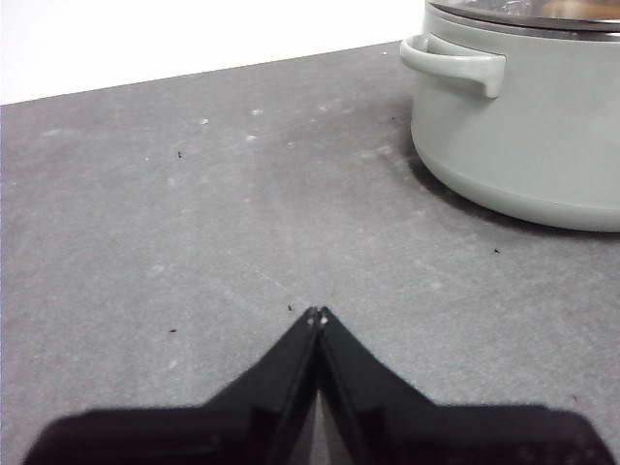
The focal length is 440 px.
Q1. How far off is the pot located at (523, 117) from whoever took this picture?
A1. around 26.6 cm

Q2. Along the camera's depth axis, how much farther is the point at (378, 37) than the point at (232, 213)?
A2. around 38.8 cm

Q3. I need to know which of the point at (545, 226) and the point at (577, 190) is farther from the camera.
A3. the point at (545, 226)

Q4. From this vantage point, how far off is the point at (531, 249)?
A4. around 30.3 cm

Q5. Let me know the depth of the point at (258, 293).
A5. around 29.1 cm

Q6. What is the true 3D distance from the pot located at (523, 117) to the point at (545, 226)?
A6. around 9.5 cm

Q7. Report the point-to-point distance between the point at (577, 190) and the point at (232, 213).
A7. around 25.2 cm

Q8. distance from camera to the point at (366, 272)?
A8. around 29.9 cm

